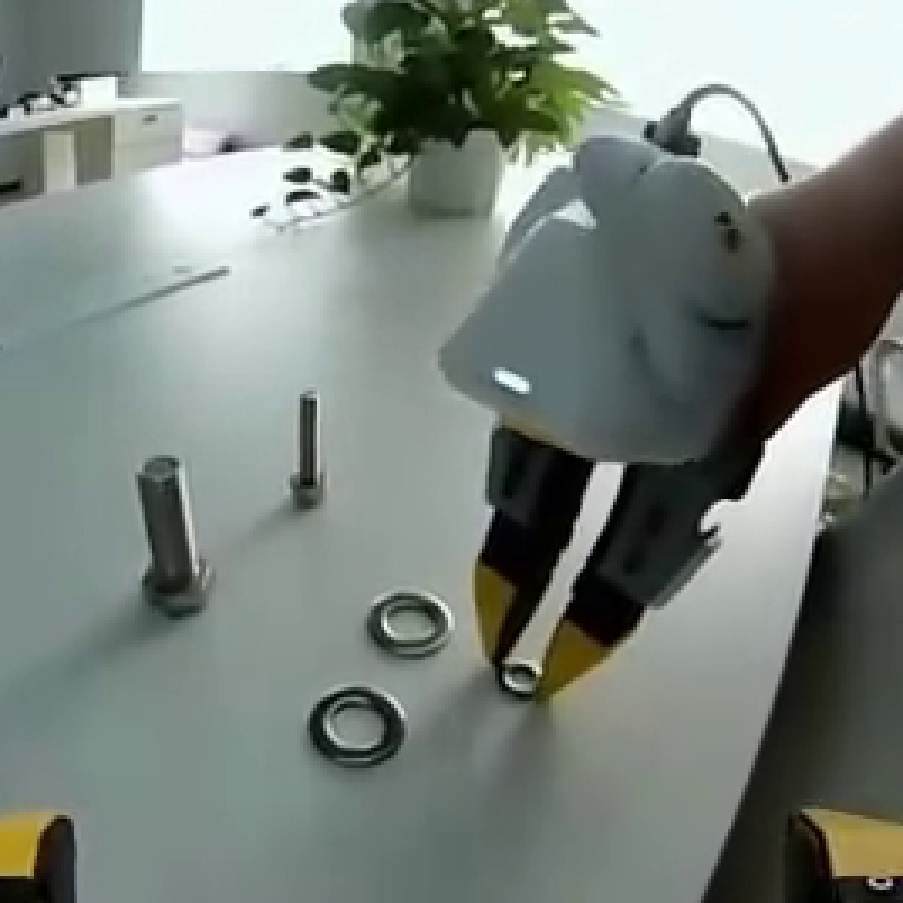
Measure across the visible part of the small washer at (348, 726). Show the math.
Physical span ≈ 3.6 cm
Edges: (308, 726), (406, 726)
Apparent span = 406 − 308 = 98 px
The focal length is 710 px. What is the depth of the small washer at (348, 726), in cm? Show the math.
Depth = focal length × physical span ÷ apparent span = 710 × 3.6 ÷ 98 = 26.1 cm
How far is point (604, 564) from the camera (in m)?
0.23
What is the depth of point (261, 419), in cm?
43.5
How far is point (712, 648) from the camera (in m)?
0.30
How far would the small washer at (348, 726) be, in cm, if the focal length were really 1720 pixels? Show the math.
Depth = focal length × physical span ÷ apparent span = 1720 × 3.6 ÷ 98 = 63.2 cm
